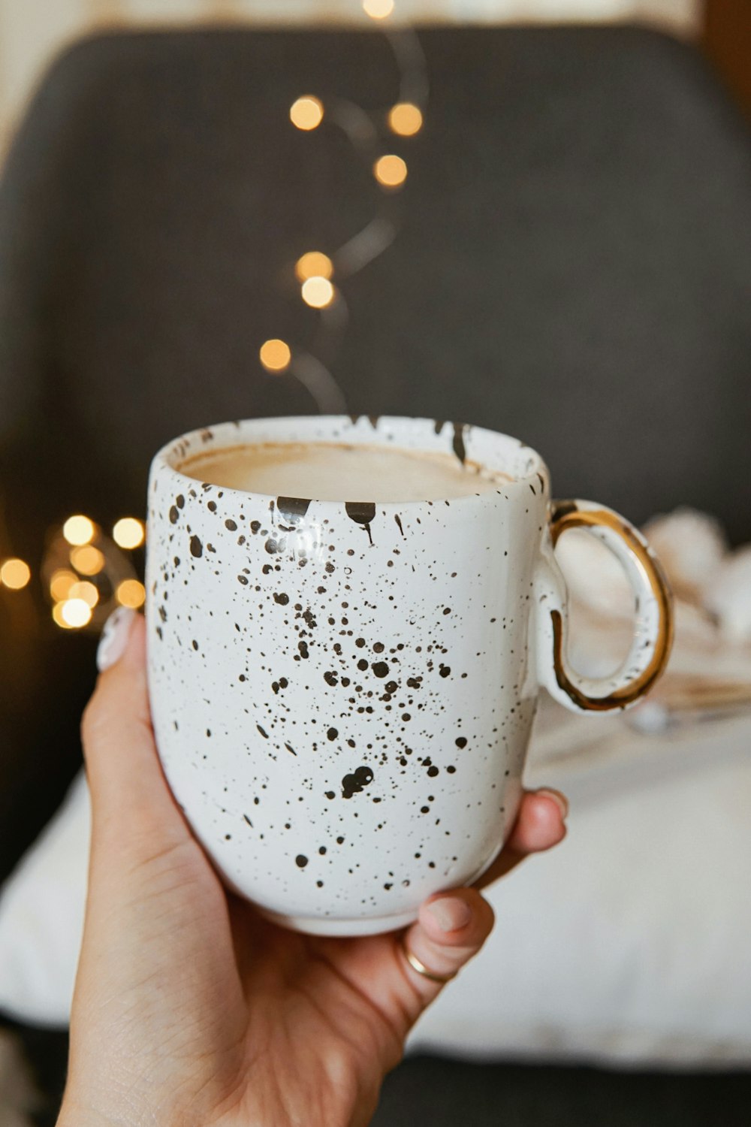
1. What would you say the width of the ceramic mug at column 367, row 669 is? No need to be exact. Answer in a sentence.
To fit around the ceramic mug at column 367, row 669, the fingers should spread 4 in.
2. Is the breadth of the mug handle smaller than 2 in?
Yes.
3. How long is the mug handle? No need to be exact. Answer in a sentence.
The true length of the mug handle, not its pixel size, is 2 in.
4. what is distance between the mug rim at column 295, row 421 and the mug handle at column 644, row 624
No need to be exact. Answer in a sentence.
The vector from the mug rim at column 295, row 421 to the mug handle at column 644, row 624 has a length of 4 in.
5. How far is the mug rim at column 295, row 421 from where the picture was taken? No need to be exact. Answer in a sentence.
The camera is separated from the mug rim at column 295, row 421 by 14 in.
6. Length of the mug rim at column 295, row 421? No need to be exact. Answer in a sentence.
The physical length of the mug rim at column 295, row 421 comes to roughly 3 in.
